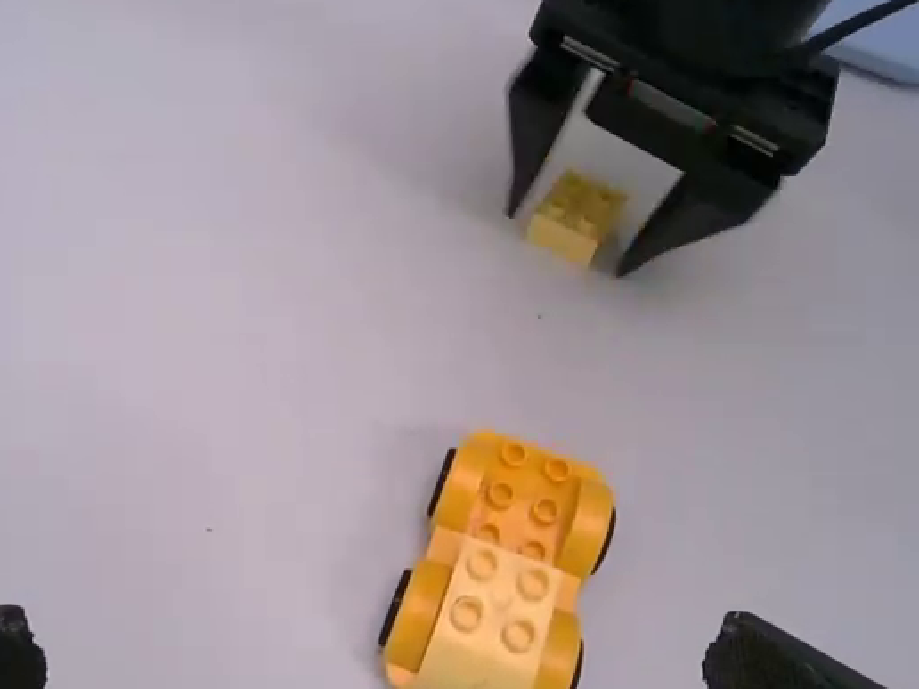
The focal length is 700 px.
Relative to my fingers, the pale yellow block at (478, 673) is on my right.
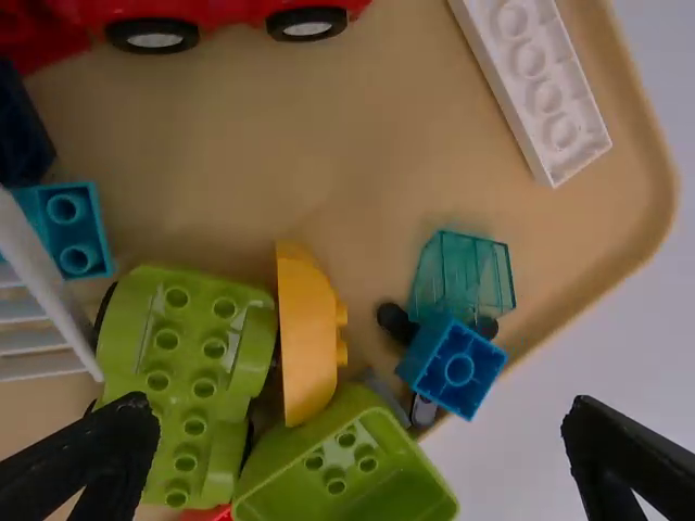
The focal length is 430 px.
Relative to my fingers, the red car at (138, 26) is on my left.
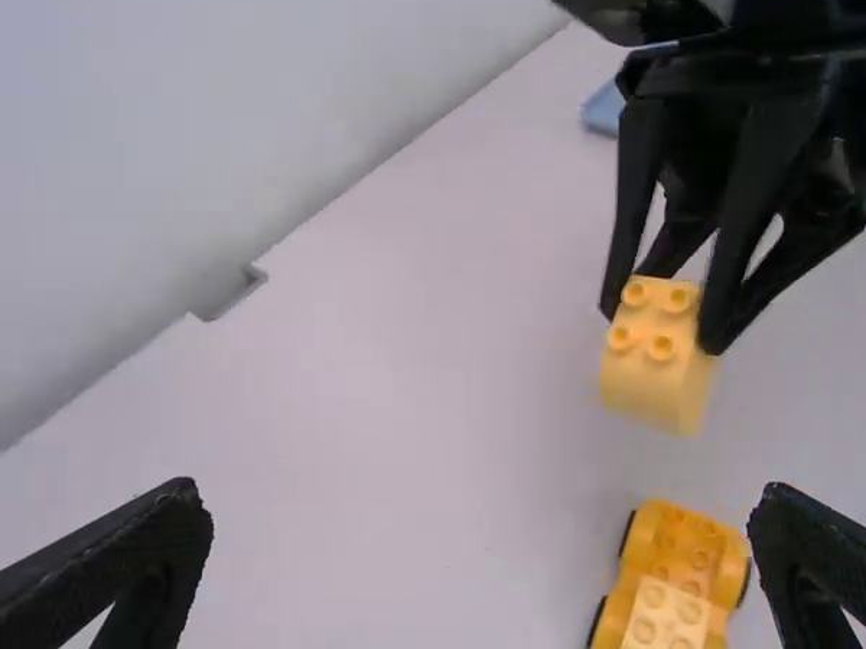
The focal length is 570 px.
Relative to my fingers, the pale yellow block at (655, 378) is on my right.
